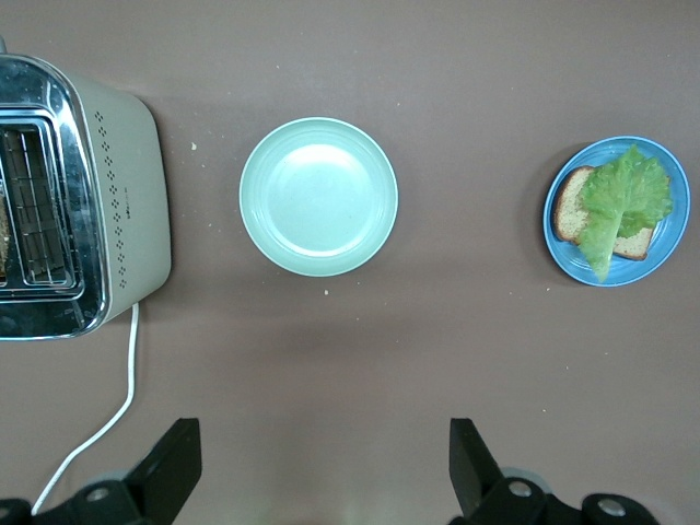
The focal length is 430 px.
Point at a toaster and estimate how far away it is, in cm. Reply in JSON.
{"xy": [85, 229], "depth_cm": 37.1}
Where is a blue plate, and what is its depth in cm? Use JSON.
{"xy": [626, 270], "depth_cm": 58.4}
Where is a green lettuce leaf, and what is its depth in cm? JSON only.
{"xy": [626, 194], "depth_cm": 52.7}
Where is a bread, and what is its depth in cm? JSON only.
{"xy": [570, 212], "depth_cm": 55.7}
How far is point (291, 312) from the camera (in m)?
0.59
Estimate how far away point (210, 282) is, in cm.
57.2
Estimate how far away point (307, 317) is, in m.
0.59
